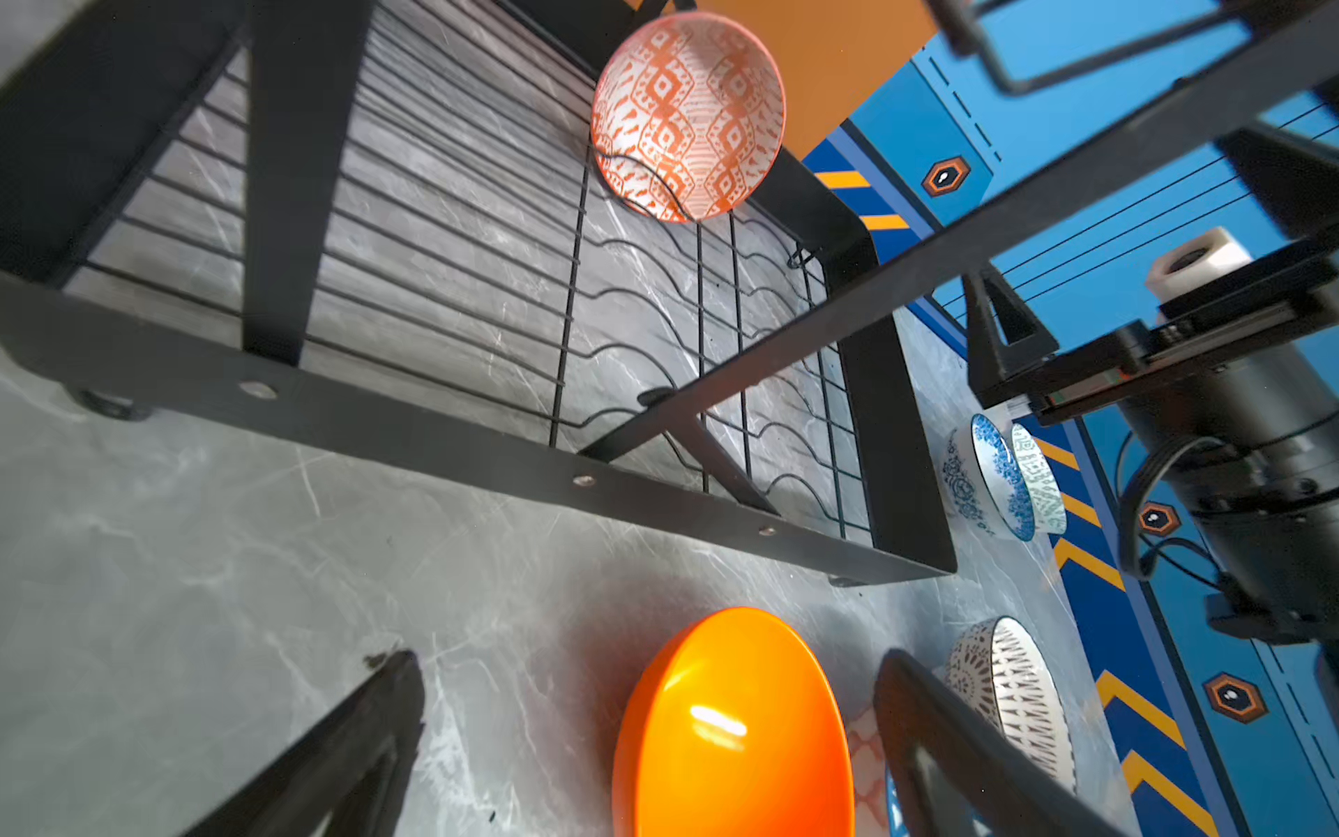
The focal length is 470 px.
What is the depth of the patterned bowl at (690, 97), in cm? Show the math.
Physical span ~ 11.2 cm
Opposite edges: (608, 63), (768, 170)
Span in the image = sqrt((768 - 608)**2 + (170 - 63)**2) = 192 px
Depth = focal length * physical span / span in the image = 470 * 11.2 / 192 = 27.4 cm
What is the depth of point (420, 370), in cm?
20.4
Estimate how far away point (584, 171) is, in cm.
31.4
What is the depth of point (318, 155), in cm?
7.3
